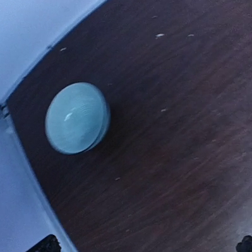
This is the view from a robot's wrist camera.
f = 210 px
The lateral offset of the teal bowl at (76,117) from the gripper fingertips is 12.2 cm to the left.
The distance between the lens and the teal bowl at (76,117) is 34.4 cm.
